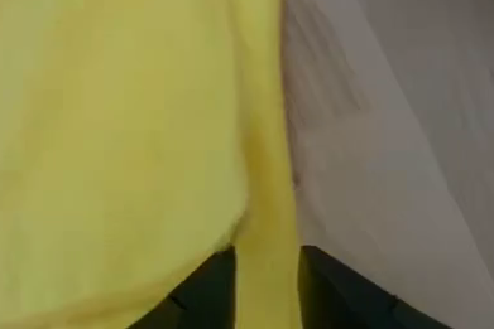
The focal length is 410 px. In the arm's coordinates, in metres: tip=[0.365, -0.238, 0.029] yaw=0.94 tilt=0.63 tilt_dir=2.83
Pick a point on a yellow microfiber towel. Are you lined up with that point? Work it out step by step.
Yellow microfiber towel: at (77, 161)
Spot straight below the gripper: (278, 277)
Gap right in the picture ≈ -0.079 m
Gap up in the picture ≈ 0.047 m
Picture right, in the arm's axes = (cos(yaw), sin(yaw)) = (cos(0.94), sin(0.94)) = (0.590, 0.808)
Picture up, in the arm's axes = (-sin(yaw), cos(yaw)) = (-0.808, 0.590)
Move = gap right × picture right + gap up × picture up = -0.079 × (0.590, 0.808) + 0.047 × (-0.808, 0.590) = (-0.085, -0.036) m
Goal = tip + move = (0.365, -0.238) + (-0.085, -0.036) = (0.280, -0.274) m
Distance to move = √((-0.085)² + (-0.036)²) = 0.092 m
Lined up (within 0.02 m)? 0.092 ≥ 0.02, so no
